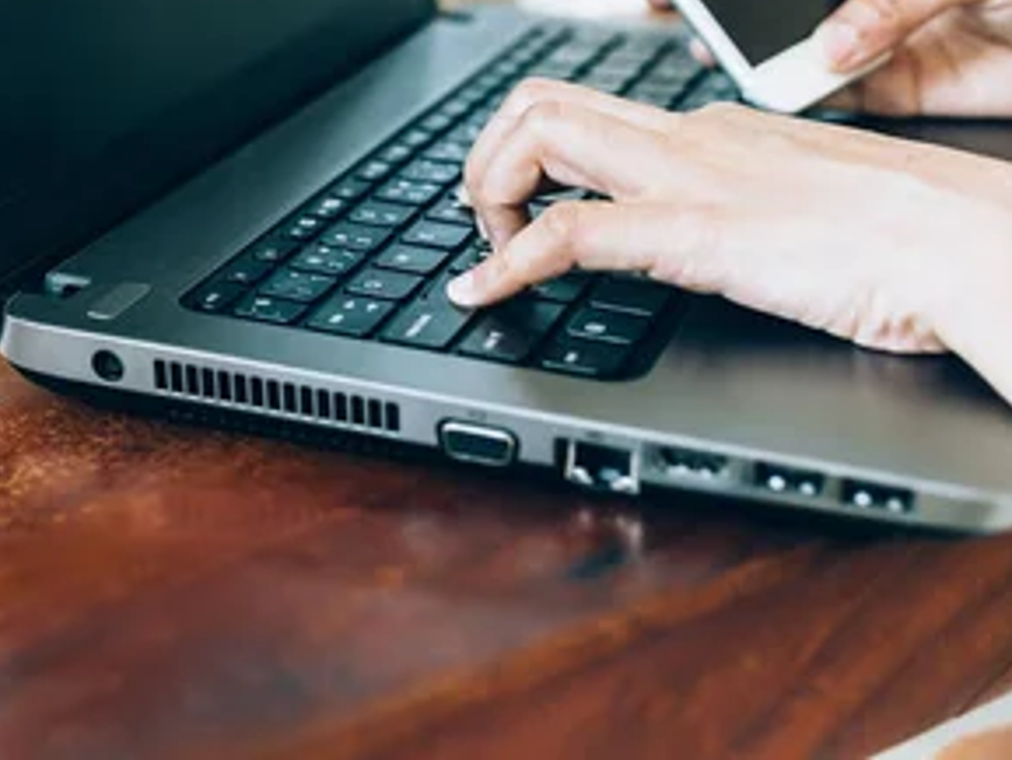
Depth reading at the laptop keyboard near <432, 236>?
About 71.7 centimetres.
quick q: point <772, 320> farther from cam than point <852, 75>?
No.
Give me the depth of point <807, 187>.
About 66.8 centimetres.
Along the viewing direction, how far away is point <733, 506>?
About 62.1 centimetres.
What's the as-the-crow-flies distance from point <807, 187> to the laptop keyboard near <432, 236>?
About 9.5 centimetres.
